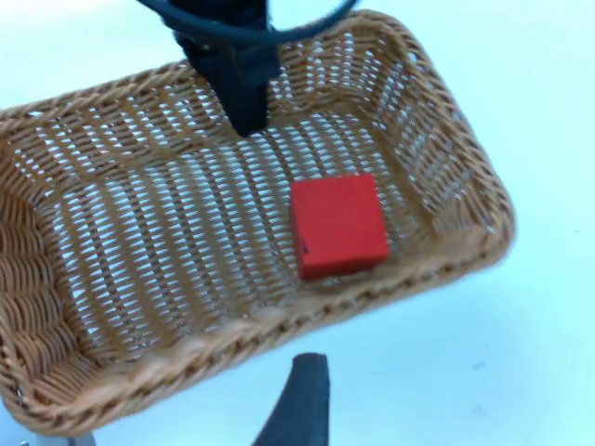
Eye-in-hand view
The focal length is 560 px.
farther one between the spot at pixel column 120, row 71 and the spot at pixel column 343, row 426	the spot at pixel column 120, row 71
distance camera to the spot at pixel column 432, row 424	18.2 inches
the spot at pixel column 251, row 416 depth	17.8 inches
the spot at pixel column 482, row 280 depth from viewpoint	20.4 inches
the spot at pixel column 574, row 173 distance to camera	22.6 inches
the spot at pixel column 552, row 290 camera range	20.5 inches
